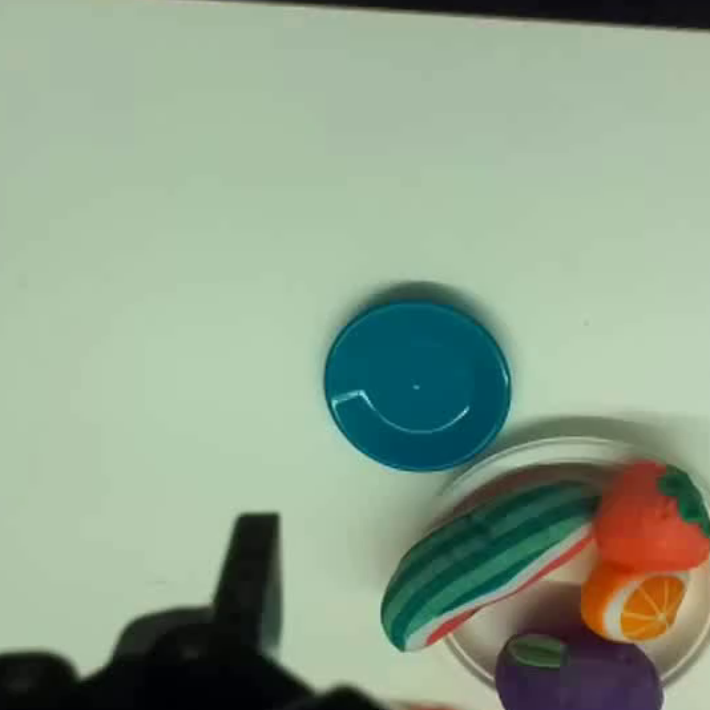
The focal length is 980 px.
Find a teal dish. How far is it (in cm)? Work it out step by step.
Position in the image: (418, 387)
Edge pixels: (323, 386), (511, 386)
Apparent size = 511 − 323 = 188 px
True size ≈ 10.1 cm
Depth = focal length × true size ÷ apparent size = 980 × 10.1 ÷ 188 = 52.6 cm
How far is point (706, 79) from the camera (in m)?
0.453
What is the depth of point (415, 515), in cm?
55.9
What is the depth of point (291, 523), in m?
0.574
